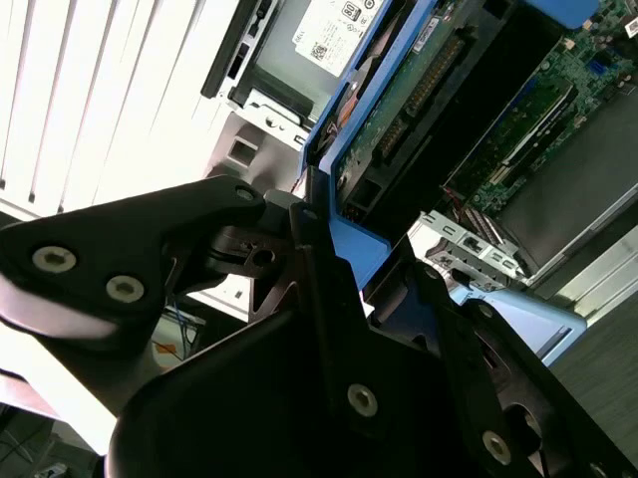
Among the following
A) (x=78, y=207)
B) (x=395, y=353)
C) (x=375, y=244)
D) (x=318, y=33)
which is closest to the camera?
(x=395, y=353)

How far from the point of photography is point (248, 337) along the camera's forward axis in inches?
2.92

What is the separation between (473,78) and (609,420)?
2613 millimetres

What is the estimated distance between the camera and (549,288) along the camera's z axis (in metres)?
0.37

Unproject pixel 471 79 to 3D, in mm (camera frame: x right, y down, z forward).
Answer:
(42, -44, 109)

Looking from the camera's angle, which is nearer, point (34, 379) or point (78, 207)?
point (34, 379)

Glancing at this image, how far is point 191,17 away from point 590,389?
7.606 feet

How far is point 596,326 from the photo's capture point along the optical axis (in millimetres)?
1703

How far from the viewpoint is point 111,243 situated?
0.248 ft

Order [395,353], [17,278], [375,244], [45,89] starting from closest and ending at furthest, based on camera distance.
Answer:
[17,278], [395,353], [375,244], [45,89]

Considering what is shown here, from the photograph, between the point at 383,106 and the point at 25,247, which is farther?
the point at 383,106

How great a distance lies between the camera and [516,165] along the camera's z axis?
18.32 inches

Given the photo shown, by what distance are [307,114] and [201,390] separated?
274mm

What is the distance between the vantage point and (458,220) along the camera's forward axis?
1.174ft

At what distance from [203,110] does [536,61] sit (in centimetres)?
42.6

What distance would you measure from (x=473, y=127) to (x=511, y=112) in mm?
359

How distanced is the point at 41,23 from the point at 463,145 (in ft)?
1.67

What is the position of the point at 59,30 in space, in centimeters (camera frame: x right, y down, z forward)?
(-28.6, -22.8, 43.1)

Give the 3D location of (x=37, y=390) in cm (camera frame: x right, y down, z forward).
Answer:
(-5.2, 2.8, 7.2)

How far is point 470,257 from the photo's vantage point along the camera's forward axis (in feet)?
1.33

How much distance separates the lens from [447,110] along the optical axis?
0.11 meters

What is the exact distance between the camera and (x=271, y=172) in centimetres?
49.9

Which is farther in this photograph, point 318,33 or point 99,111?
point 99,111
